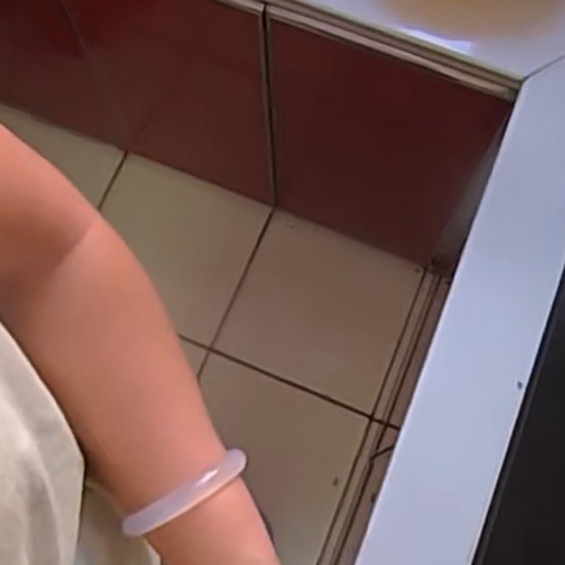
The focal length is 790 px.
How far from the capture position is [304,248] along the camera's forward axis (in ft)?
4.847

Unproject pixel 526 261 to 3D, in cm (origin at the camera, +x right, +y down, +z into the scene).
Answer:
(24.5, -2.2, 78.5)

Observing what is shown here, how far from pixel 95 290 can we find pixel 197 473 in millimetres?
106

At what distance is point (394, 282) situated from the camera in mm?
1447

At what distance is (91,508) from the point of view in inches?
17.59

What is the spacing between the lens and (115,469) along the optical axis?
1.343ft

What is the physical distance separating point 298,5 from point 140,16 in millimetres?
1012

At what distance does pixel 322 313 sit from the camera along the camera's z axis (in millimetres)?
1440

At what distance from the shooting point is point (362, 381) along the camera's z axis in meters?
1.394

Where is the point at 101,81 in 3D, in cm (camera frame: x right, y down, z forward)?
(-42.7, -47.7, 183.7)

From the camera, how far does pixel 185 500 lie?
406 mm

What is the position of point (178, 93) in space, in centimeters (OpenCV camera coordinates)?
(-23.9, -43.8, 178.7)

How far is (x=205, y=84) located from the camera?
5.731 feet

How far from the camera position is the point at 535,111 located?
0.725 m

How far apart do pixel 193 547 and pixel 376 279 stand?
3.526 ft
